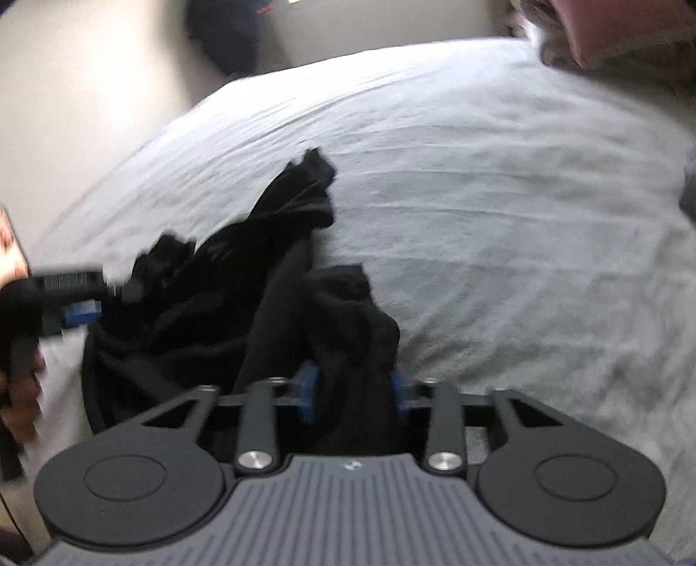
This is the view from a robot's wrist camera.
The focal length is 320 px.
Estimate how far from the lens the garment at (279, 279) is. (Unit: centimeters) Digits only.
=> 17.8
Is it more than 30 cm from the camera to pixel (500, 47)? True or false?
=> True
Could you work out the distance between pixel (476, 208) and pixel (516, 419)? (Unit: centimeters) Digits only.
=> 19.7
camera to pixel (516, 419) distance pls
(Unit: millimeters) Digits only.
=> 68
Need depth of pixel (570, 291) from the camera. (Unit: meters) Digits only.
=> 0.159
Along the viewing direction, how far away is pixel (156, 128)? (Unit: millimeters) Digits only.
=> 1638
